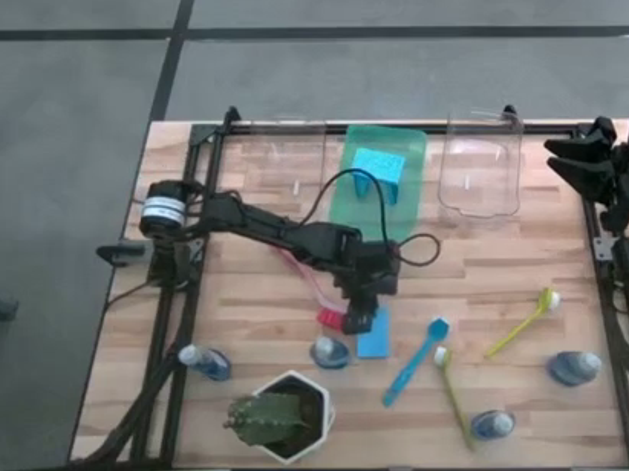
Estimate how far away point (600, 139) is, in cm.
66.0
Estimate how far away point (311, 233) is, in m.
0.784
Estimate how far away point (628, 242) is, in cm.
91.1
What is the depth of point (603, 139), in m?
0.663
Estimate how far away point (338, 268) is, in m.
0.803
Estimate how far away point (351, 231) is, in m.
0.842
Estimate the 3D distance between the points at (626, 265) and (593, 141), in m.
0.367
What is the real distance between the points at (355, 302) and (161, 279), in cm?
36.3
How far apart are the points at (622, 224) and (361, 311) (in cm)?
48.4
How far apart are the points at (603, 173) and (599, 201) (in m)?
0.037
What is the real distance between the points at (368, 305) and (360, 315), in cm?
3.2
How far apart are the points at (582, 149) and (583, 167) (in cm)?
5.9
